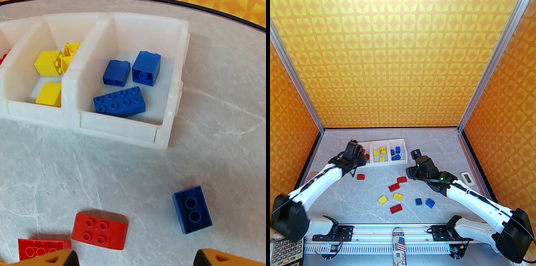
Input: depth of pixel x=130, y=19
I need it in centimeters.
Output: 28.7 centimeters.
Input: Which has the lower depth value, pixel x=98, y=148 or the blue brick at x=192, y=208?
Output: The blue brick at x=192, y=208.
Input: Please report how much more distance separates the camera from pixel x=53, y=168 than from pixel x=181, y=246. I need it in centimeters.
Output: 5.2 centimeters.
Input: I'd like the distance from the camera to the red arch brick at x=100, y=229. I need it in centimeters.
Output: 22.1 centimeters.
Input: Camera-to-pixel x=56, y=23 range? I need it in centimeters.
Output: 31.7 centimeters.
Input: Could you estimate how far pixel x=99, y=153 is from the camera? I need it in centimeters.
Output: 28.1 centimeters.
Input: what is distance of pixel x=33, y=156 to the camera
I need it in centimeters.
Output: 28.5 centimeters.
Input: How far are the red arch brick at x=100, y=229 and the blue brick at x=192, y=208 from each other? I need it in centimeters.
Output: 10.3 centimeters.
